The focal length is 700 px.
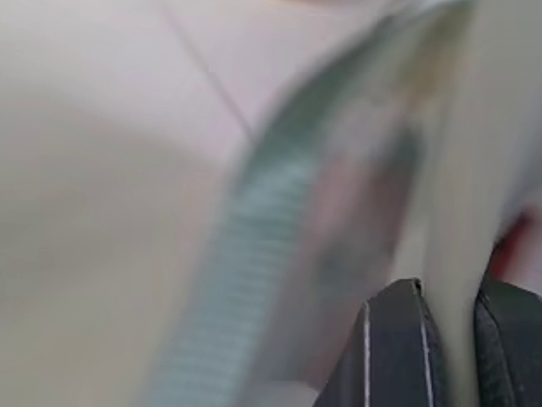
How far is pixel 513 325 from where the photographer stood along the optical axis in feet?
0.229

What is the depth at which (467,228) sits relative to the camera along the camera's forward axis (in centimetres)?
8.4

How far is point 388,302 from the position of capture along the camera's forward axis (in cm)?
7.6

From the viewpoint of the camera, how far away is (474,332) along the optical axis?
75 millimetres

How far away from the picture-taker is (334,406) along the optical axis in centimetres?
6.4

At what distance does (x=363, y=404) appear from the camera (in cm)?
6.3
